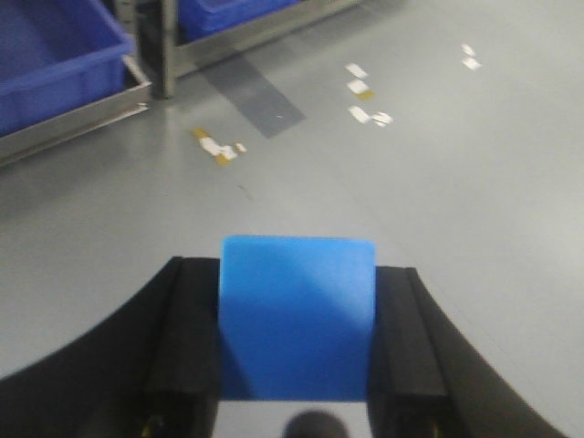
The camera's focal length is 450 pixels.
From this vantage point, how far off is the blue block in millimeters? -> Maybe 99 mm.
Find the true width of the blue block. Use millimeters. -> I'd say 33 mm.
